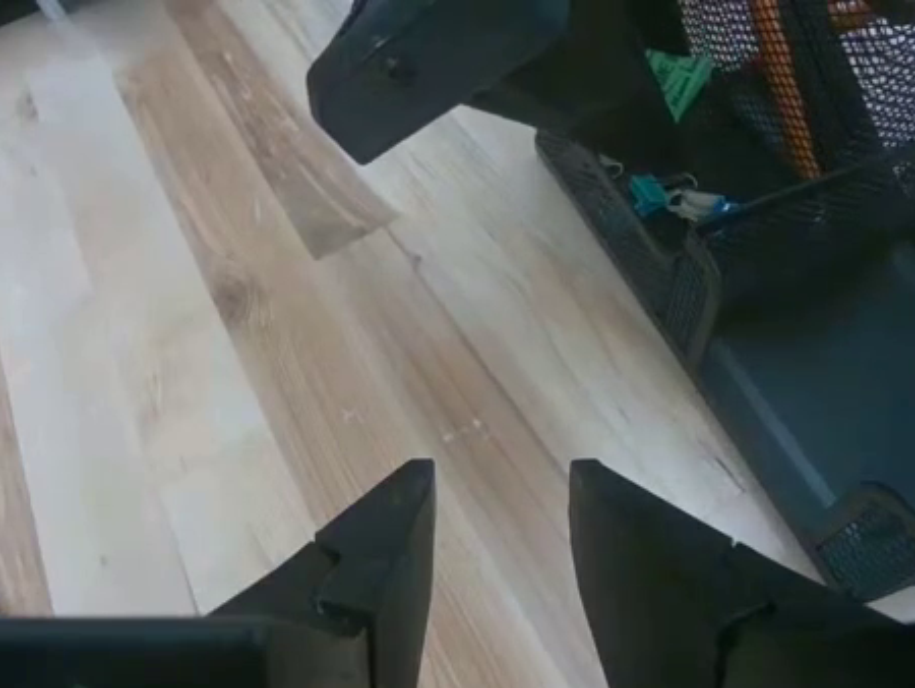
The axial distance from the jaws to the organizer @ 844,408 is four inches.
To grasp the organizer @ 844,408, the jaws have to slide right.
